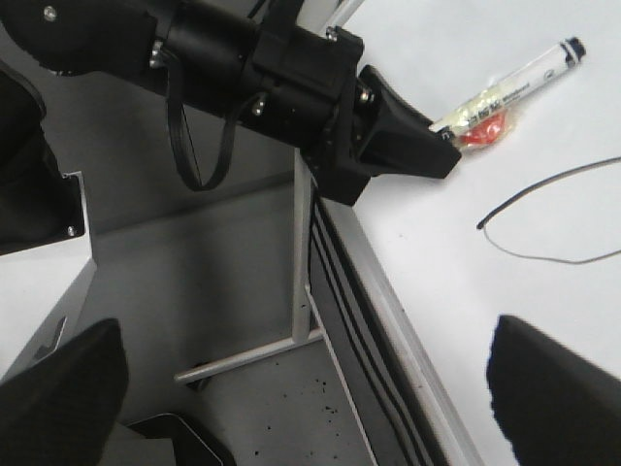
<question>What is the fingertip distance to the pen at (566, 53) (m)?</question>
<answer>Distance is 0.241 m.</answer>
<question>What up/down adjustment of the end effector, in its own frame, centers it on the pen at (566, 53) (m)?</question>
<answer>Move 0.065 m up.</answer>
